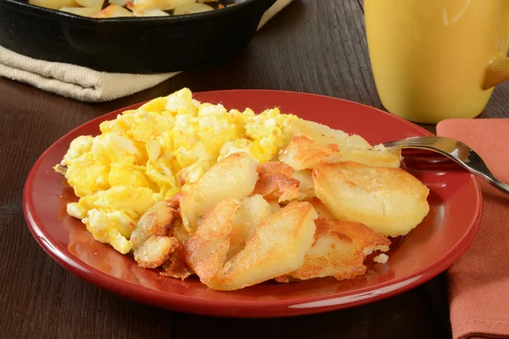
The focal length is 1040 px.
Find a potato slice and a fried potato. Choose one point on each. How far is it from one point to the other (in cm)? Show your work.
Potato slice: pixel (372, 196), depth ≈ 56.2 cm
Fried potato: pixel (335, 154), depth ≈ 58.6 cm
Difference in the image plane ≈ 2.9 cm
Depth difference = 58.6 − 56.2 = 2.4 cm
Total distance = √(difference in the image plane² + depth difference²) = √(2.9² + 2.4²) = 3.8 cm
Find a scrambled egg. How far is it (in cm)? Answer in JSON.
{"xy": [159, 158], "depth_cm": 60.9}
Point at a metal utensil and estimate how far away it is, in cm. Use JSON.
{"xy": [452, 154], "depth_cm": 61.6}
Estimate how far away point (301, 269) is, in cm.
51.7
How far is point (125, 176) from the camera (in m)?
0.594
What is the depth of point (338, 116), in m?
0.687
